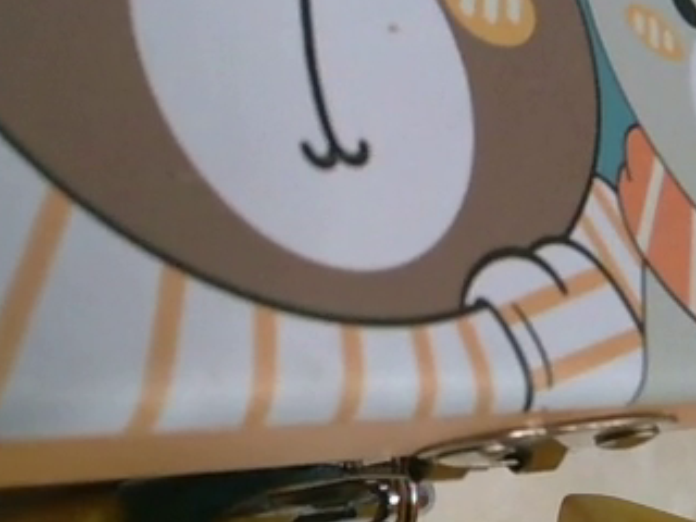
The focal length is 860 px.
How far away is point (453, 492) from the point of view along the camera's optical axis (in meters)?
0.137

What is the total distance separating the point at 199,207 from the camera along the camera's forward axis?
0.041 metres

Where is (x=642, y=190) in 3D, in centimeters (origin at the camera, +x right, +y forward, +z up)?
(2.1, 6.2, 0.5)

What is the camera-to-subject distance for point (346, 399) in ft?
0.140

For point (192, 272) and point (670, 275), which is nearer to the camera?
point (192, 272)

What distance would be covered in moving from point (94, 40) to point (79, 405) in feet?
0.058

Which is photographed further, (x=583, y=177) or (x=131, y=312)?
(x=583, y=177)

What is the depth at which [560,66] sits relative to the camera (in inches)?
2.43

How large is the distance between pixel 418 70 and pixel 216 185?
1.8cm

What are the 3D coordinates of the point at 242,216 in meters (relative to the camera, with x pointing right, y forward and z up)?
(-0.005, 0.042, 0.002)

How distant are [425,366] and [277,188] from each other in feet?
0.040

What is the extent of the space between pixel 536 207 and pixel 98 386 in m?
0.031

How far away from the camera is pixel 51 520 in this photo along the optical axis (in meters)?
0.082

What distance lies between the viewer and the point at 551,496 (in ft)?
0.488

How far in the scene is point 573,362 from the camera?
5.1 centimetres

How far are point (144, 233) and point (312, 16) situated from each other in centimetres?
1.9

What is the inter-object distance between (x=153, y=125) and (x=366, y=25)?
17 millimetres

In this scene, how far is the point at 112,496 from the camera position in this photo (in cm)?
8.8

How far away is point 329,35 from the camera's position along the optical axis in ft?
0.164

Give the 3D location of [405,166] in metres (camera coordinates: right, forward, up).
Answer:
(0.003, 0.050, 0.006)
